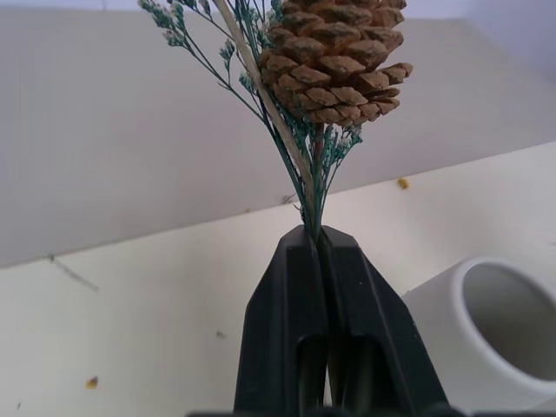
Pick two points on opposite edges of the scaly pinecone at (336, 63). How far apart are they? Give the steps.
Actual span ≈ 3.4 cm
Opposite edges: (258, 63), (381, 63)
Span in the image = 381 - 258 = 123 px
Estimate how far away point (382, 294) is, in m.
0.068
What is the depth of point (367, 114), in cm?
9.0
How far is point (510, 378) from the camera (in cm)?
12.6
